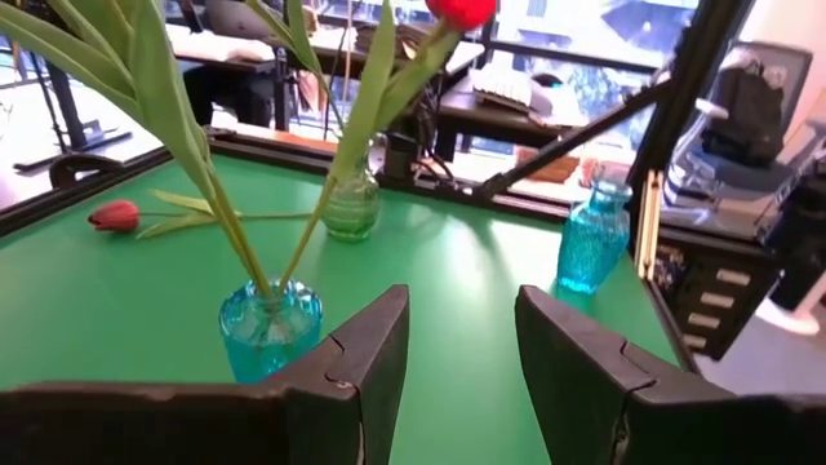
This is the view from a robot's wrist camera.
the blue vase at (x=271, y=330) horizontal offset from tool tip: 10.9 cm to the left
fingertips to the blue vase at (x=271, y=330) along approach axis: 14.9 cm
in-hand camera vertical offset from the gripper axis to the blue vase at (x=271, y=330): 10.1 cm down
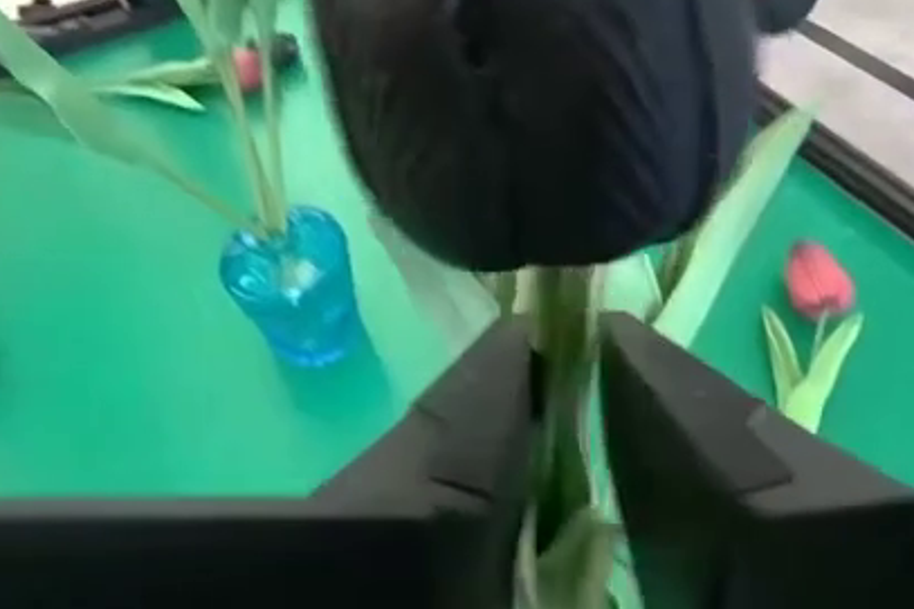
the pink tulip at (x=818, y=282) horizontal offset from tool tip: 17.5 cm to the right
fingertips to the pink tulip at (x=818, y=282) along approach axis: 28.8 cm
